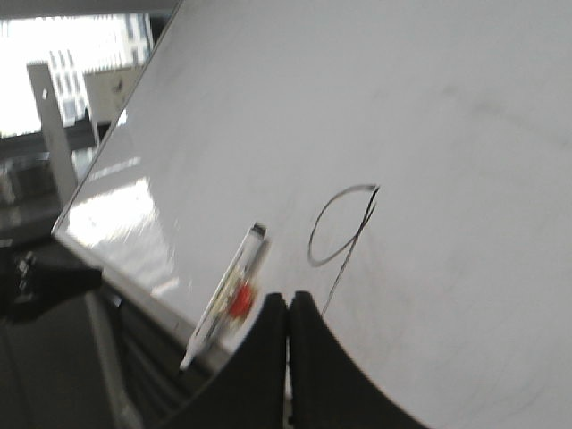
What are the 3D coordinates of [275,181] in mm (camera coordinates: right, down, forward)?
(-14, -24, 442)

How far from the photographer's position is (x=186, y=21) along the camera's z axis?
84.8cm

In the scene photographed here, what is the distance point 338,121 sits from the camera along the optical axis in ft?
1.369

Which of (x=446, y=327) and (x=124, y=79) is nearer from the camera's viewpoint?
(x=446, y=327)

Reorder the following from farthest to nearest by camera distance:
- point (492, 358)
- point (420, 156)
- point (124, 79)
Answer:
point (124, 79)
point (420, 156)
point (492, 358)

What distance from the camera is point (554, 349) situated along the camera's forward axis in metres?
0.229

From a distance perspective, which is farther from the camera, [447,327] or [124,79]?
[124,79]

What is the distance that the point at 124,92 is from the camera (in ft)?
3.950

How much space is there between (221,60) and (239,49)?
40mm

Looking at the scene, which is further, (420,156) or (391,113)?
(391,113)

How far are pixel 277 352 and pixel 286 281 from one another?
0.953 ft

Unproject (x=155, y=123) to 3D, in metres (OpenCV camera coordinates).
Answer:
(-0.223, -0.135, 0.727)

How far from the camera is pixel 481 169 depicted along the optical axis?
29.8 cm

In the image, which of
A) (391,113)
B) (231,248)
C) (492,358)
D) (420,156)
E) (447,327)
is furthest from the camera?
(231,248)

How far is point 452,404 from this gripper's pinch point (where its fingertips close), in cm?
17.8

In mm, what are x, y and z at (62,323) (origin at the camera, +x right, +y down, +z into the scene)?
(-529, 276, 1026)

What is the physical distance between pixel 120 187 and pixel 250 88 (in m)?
0.299

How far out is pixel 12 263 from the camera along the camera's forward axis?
395mm

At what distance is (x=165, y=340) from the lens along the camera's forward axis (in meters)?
0.461

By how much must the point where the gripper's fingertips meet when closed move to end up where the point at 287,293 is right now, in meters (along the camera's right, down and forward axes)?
(-0.003, 0.042, 0.247)

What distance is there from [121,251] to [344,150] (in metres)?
0.374

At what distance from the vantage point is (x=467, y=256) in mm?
278

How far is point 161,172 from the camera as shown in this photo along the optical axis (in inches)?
25.10

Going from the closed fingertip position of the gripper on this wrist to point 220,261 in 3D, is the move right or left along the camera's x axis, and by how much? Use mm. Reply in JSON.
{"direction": "left", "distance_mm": 71}

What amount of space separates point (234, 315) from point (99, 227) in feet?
1.350

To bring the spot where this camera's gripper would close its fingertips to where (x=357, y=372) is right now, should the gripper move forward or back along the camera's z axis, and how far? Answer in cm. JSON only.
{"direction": "back", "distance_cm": 4.1}

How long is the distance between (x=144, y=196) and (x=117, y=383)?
0.601 m
